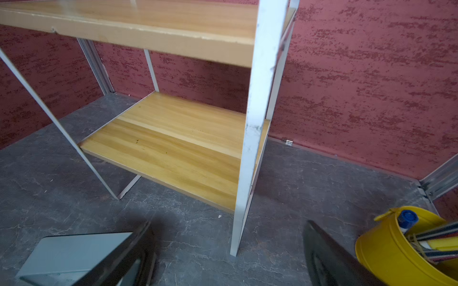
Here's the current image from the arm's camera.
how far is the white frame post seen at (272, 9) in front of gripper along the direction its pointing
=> 0.9 inches from the fingertips.
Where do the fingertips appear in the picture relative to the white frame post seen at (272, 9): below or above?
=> The fingertips appear below the white frame post seen at (272, 9) in the picture.
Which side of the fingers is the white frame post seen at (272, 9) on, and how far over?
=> About 0.8 inches to the right.
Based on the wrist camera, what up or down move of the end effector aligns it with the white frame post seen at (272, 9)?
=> About 4.1 inches up.
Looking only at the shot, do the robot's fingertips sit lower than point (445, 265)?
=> No.
